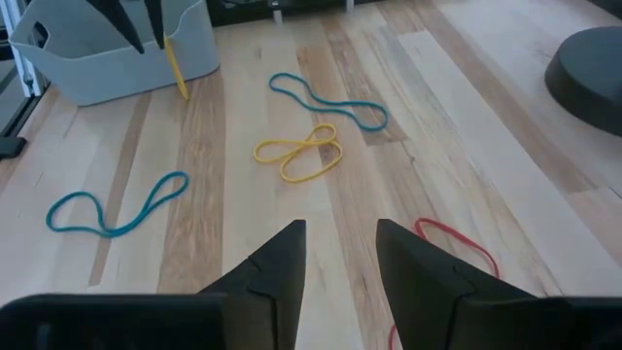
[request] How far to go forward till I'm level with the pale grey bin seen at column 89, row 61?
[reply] 245mm.
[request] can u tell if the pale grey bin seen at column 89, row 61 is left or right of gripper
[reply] Pretty sure it's left.
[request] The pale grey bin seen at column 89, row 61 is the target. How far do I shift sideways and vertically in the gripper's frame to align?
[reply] The gripper should go 239mm to the left and 54mm up.
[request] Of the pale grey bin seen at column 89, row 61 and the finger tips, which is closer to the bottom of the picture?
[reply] The finger tips are closer to the bottom edge than the pale grey bin seen at column 89, row 61.
